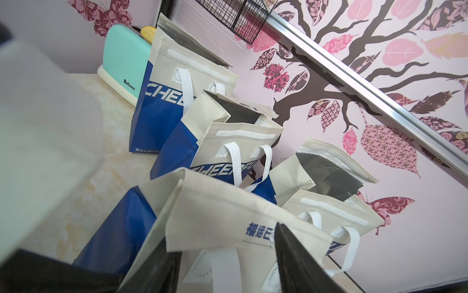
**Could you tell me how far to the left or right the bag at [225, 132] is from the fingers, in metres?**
Left by 0.007 m

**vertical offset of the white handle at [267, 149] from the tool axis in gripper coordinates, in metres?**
Down by 0.068 m

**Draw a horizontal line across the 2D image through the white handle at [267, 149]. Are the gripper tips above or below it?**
Below

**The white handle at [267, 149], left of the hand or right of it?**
Right

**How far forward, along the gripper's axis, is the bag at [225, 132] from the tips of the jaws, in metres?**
Approx. 0.178 m

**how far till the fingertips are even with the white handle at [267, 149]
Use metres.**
Approx. 0.217 m

